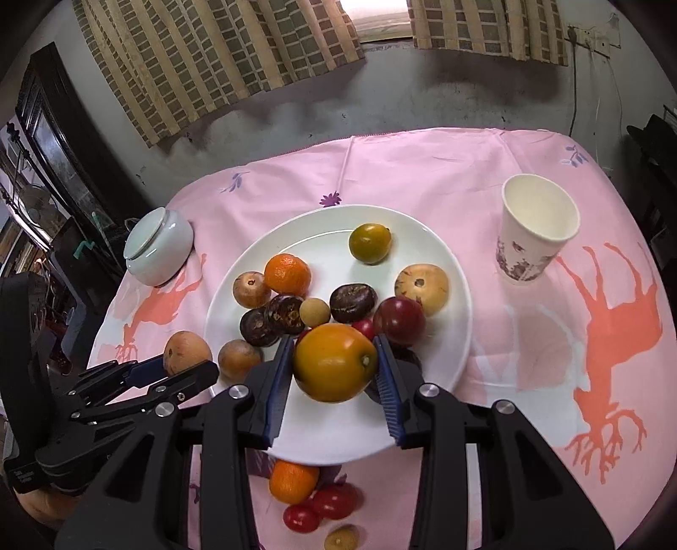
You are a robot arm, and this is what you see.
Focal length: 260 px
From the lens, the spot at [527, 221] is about 18.4 cm away.
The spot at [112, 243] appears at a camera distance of 110.6 cm.
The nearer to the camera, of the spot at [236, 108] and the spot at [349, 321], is the spot at [349, 321].
